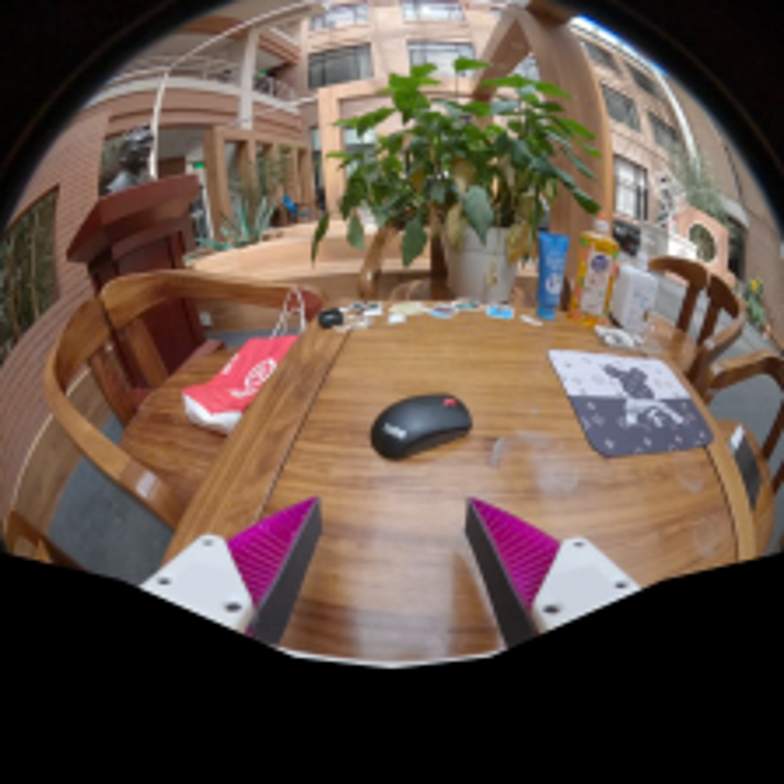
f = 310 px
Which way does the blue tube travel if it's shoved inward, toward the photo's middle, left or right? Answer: left
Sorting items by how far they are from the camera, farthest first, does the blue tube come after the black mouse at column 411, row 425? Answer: no
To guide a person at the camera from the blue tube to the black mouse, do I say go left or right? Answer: left
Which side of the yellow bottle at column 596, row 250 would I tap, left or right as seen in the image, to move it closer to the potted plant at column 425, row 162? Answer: right
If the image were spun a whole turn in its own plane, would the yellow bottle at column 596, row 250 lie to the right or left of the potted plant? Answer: right
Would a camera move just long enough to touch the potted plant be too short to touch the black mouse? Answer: no
